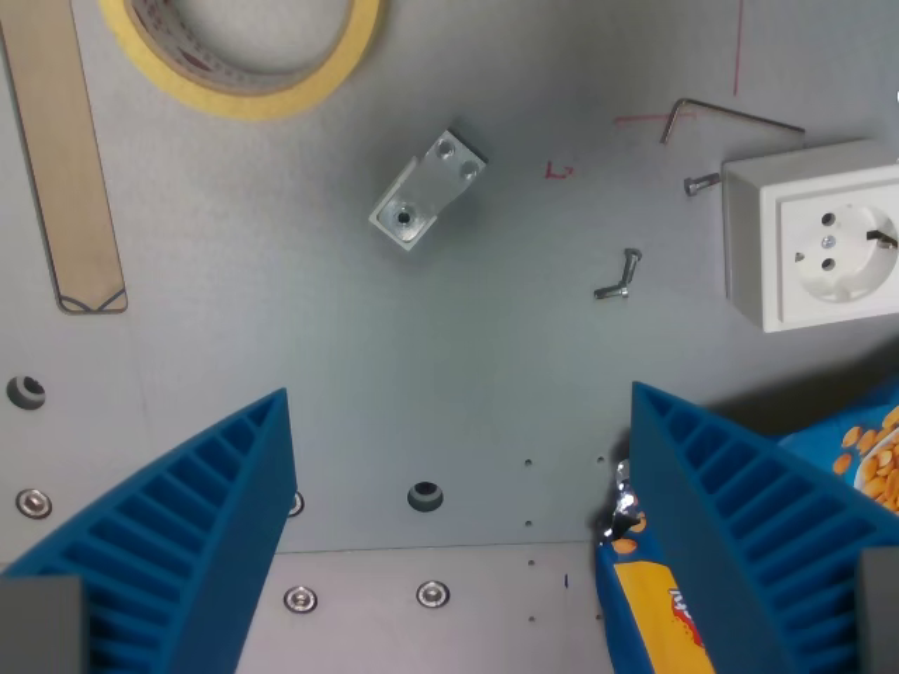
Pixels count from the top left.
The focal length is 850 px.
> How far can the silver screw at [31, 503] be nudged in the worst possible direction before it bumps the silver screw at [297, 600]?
12.5 cm
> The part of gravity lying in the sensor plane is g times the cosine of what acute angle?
68 degrees
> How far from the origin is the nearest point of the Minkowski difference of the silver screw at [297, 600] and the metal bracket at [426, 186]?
20.0 cm
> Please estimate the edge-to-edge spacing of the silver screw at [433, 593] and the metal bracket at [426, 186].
18.7 cm
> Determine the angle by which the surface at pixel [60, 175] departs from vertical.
88 degrees
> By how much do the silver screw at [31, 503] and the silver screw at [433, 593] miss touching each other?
19.0 cm
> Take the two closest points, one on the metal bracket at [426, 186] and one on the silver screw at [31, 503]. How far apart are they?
22.6 cm
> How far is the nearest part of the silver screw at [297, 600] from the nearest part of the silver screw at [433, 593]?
5.3 cm
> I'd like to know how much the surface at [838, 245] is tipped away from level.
4 degrees
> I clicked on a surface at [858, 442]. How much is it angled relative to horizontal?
16 degrees
